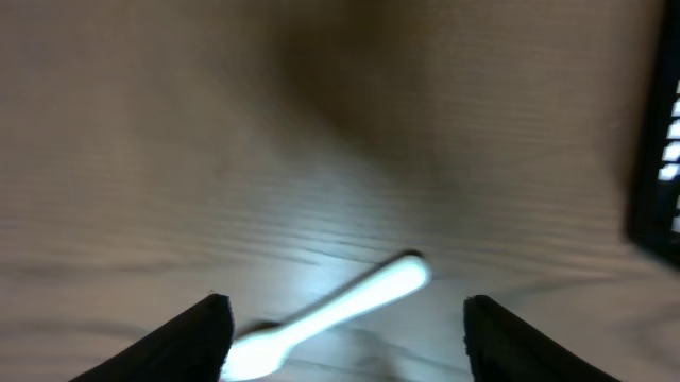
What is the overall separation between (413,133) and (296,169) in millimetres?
76

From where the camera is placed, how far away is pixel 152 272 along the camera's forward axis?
0.228 metres

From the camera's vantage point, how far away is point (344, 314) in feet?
0.750

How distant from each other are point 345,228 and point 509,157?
111mm

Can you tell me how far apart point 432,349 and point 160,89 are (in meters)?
0.243

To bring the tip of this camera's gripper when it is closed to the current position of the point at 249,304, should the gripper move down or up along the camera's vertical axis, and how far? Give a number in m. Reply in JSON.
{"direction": "down", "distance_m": 0.041}

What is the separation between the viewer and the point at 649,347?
231 mm

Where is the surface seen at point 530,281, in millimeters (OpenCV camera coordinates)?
(124, 59, 226)

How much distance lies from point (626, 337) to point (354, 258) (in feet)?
0.631

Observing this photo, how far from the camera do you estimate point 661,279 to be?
0.737ft

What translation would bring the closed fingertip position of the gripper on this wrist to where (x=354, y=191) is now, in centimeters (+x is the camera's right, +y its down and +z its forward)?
(0.8, -3.4, 12.3)

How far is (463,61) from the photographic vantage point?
0.206 meters

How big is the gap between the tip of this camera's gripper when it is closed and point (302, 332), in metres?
0.151

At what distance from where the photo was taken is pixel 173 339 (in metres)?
0.072

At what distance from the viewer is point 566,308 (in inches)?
8.97

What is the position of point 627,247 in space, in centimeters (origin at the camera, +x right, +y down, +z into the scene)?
(18.5, 3.6, 22.1)

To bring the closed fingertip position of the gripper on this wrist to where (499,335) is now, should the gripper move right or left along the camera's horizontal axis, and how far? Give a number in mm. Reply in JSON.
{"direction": "right", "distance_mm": 35}

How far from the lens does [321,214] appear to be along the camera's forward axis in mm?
220

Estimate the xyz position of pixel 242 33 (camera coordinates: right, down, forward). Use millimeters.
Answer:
(-60, -94, 204)

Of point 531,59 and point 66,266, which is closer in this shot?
point 531,59

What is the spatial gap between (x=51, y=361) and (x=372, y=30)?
309 mm

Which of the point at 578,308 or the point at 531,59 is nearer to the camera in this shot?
the point at 531,59

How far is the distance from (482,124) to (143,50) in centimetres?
21.1

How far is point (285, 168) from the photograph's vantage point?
0.216 metres
